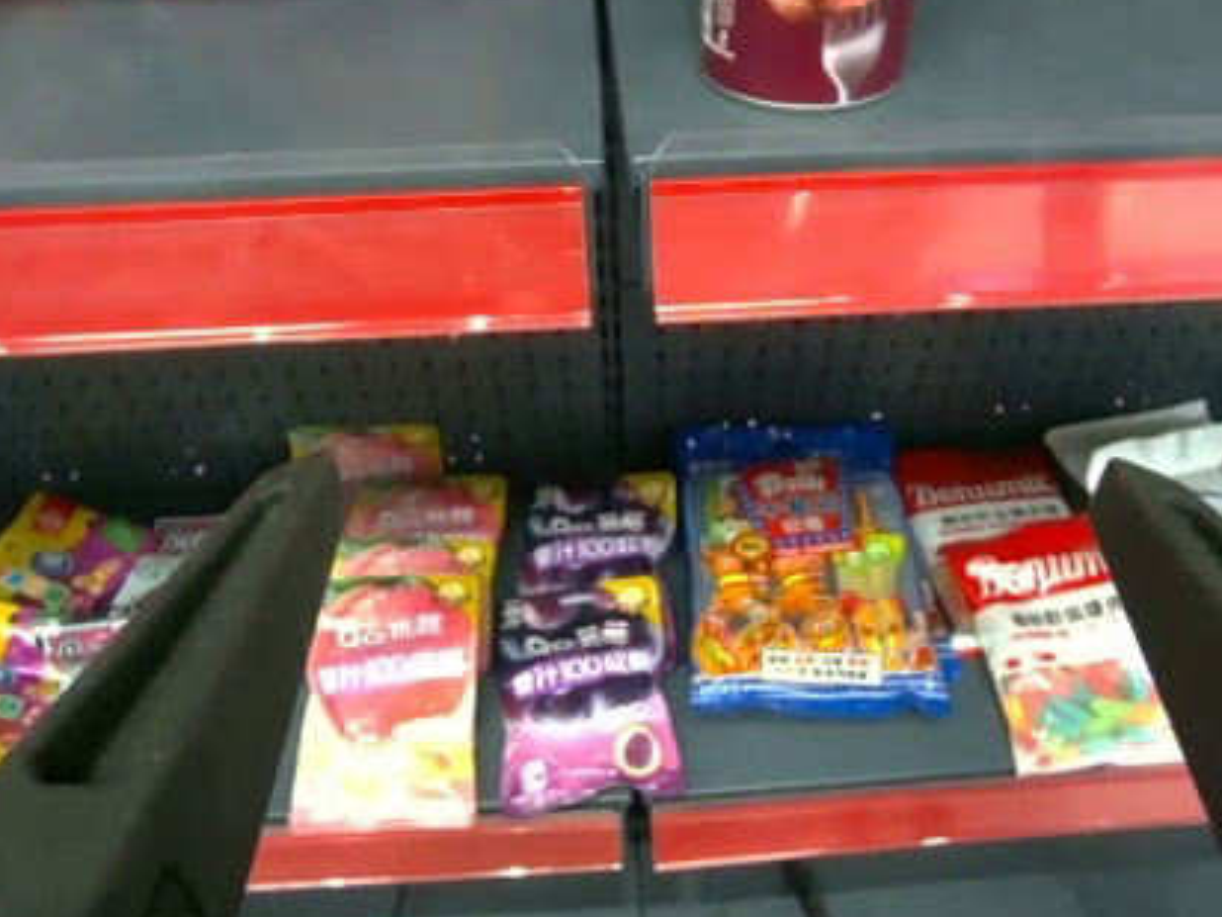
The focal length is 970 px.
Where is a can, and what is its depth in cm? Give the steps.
Position in the image: (808, 40)
Edges: (704, 45), (906, 45)
Size in pixels = 906 - 704 = 202 px
Actual size: about 6.0 cm
Depth = focal length * actual size / size in pixels = 970 * 6.0 / 202 = 28.8 cm
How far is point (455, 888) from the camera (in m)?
0.937
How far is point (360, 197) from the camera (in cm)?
26.3
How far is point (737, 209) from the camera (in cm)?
26.9
